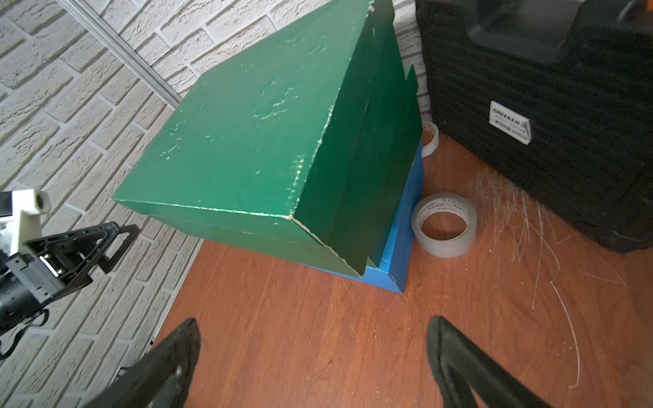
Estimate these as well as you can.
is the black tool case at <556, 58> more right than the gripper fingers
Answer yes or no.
yes
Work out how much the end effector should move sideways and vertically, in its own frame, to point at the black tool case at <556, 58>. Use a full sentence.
To line the gripper up with the black tool case at <556, 58> in its own frame, it should move 23.0 centimetres to the right and 10.4 centimetres up.
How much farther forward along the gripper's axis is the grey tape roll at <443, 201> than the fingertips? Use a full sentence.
Looking down the gripper's axis, the fingertips are behind the grey tape roll at <443, 201> by 31.1 centimetres.
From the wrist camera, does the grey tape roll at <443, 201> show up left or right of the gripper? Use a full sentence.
To reach the grey tape roll at <443, 201>, the hand has to go right.
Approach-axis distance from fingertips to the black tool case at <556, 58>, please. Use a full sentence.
The along-axis distance from the fingertips to the black tool case at <556, 58> works out to 19.5 centimetres.
